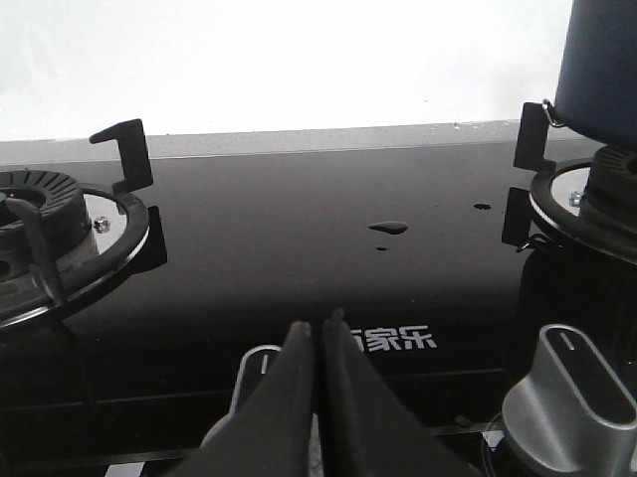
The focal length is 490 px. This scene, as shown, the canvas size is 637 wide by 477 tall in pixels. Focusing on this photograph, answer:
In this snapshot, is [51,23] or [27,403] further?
[51,23]

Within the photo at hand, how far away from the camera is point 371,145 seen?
49.4 cm

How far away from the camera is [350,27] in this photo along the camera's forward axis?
1.676 feet

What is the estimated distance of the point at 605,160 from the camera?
0.316m

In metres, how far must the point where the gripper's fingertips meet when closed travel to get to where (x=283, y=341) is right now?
0.116

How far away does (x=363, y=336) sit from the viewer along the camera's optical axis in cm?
23.0

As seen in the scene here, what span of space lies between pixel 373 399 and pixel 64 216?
0.262 m

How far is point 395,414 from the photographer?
7.6 centimetres

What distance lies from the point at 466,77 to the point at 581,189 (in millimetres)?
239

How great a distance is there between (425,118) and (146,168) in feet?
1.061

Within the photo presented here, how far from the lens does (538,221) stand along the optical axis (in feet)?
1.074

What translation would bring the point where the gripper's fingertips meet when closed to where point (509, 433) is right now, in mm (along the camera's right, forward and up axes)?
(59, 36, -33)

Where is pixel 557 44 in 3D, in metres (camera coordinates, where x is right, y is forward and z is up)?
(0.257, 0.534, 0.188)

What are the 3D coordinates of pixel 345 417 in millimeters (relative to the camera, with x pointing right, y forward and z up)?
(4, 75, -30)

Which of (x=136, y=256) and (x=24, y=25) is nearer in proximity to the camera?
(x=136, y=256)

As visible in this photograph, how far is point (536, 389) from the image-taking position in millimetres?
158

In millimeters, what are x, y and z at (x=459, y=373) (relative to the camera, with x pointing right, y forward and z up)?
(59, 207, -65)

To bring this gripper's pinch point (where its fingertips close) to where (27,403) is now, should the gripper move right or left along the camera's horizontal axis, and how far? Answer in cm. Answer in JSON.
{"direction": "left", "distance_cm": 11.8}

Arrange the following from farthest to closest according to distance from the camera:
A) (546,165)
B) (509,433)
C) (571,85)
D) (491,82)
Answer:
(491,82) > (546,165) > (571,85) > (509,433)

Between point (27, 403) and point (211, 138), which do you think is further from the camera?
point (211, 138)

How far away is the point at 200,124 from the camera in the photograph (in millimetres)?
543

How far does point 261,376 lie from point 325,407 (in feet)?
0.192

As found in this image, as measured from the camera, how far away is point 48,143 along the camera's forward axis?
528mm

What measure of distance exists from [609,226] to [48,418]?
0.306m

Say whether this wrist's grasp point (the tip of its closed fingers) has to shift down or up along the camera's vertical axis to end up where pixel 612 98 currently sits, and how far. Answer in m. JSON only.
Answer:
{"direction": "up", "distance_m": 0.097}

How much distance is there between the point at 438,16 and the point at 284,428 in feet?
1.705

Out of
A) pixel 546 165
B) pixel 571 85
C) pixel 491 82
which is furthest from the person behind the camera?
pixel 491 82
